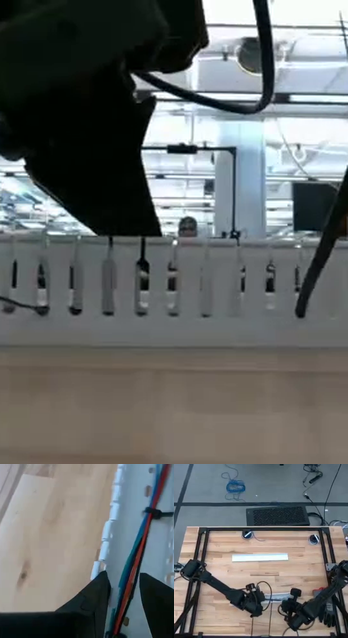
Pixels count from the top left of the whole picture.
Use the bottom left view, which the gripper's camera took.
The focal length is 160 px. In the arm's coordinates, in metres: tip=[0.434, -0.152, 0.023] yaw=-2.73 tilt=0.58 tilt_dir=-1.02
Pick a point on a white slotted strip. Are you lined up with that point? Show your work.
White slotted strip: at (114, 521)
Going straight down, the gripper lands at: (125, 581)
Error right in the image ≈ -0.008 m
Error up in the image ≈ 0.049 m
Image right, in the arm's axes = (cos(yaw), sin(yaw)) = (cos(-2.73), sin(-2.73)) = (-0.916, -0.400)
Image up, in the arm's axes = (-sin(yaw), cos(yaw)) = (0.400, -0.916)
Move = error right * image right + error up * image up = -0.008 * (-0.916, -0.400) + 0.049 * (0.400, -0.916) = (0.027, -0.042) m
Target = tip + move = (0.434, -0.152) + (0.027, -0.042) = (0.461, -0.194) m
Length of the move = sqrt(0.027^2 + (-0.042)^2) = 0.050 m
Lined up (within 0.02 m)? 0.050 >= 0.02, so no
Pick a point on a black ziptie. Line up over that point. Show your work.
Black ziptie: at (152, 513)
Going straight down, the gripper lands at: (125, 581)
Error right in the image ≈ 0.026 m
Error up in the image ≈ 0.056 m
Image right, in the arm's axes = (cos(yaw), sin(yaw)) = (cos(-2.73), sin(-2.73)) = (-0.916, -0.400)
Image up, in the arm's axes = (-sin(yaw), cos(yaw)) = (0.400, -0.916)
Move = error right * image right + error up * image up = 0.026 * (-0.916, -0.400) + 0.056 * (0.400, -0.916) = (-0.001, -0.062) m
Target = tip + move = (0.434, -0.152) + (-0.001, -0.062) = (0.433, -0.214) m
Length of the move = sqrt((-0.001)^2 + (-0.062)^2) = 0.062 m
Lined up before moving (within 0.02 m)? 0.062 >= 0.02, so no
